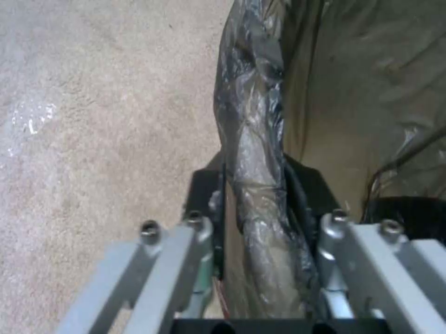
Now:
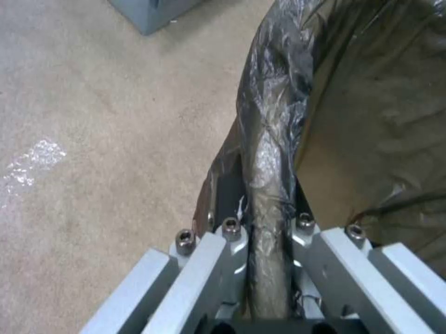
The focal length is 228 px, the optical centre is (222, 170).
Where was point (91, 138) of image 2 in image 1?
[91, 86]
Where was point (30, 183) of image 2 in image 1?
[12, 154]
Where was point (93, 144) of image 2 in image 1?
[93, 93]
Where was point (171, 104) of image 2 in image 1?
[194, 31]
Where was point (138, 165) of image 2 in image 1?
[155, 116]
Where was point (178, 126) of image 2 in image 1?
[205, 60]
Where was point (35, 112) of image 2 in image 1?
[14, 57]
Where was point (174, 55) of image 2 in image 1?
out of view
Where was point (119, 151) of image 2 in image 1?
[128, 100]
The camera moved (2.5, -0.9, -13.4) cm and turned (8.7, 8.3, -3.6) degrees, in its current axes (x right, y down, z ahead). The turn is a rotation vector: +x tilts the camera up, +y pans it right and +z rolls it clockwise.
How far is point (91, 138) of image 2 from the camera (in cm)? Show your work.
Match in image 1: (91, 86)
Lens distortion: small, but non-square pixels can throw off triangulation
Depth: about 43.7 cm
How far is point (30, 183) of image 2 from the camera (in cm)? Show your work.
Match in image 1: (12, 154)
Lens distortion: small
With the camera's turn undone = (12, 154) rotated by (-8.7, -8.3, 3.6) degrees = (-57, 172)
Parallax in x = -57 - 30 = -87 px
Pixels from centre = -57 - 222 = -279 px
Depth = (focal length * move right - pixels from centre * move ahead) / parallax = (228 * 2.5 - (-279) * (-13.4)) / (-87) = (570 - 3738.6) / (-87) = -3168.6 / (-87) = 36.4 cm
